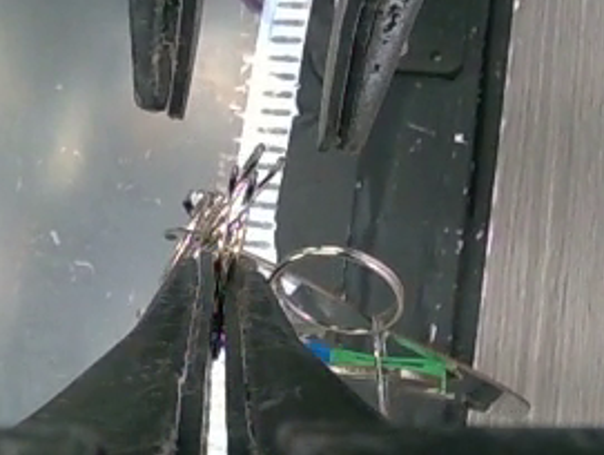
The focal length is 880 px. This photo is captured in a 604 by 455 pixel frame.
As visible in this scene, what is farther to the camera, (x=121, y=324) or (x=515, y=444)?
(x=121, y=324)

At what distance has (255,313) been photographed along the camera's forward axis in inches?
4.52

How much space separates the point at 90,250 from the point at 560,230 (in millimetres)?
256

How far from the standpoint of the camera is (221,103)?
500mm

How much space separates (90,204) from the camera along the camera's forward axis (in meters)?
0.50

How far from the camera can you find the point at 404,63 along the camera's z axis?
482 mm

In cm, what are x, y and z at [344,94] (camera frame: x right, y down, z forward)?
(0.6, -2.1, 13.5)

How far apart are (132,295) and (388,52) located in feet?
1.24

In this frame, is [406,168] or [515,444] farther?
[406,168]

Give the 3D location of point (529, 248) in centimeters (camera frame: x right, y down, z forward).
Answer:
(11.6, 1.0, 46.0)

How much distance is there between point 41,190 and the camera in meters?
0.51

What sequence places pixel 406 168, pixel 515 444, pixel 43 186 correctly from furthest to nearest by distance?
pixel 43 186 > pixel 406 168 > pixel 515 444

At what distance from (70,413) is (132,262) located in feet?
1.36

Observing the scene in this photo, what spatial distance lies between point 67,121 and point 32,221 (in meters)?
0.06

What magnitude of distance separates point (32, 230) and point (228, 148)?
0.411 ft

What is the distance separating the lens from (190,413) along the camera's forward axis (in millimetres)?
84

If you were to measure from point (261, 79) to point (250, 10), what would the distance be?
4.4 centimetres

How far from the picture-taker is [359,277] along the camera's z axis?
466mm

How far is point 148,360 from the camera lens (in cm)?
9.7

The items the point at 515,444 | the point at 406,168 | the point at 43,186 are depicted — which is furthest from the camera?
the point at 43,186

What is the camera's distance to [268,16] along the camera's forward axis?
0.51 m

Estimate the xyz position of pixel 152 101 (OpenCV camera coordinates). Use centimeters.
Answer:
(-2.4, -2.0, 13.6)
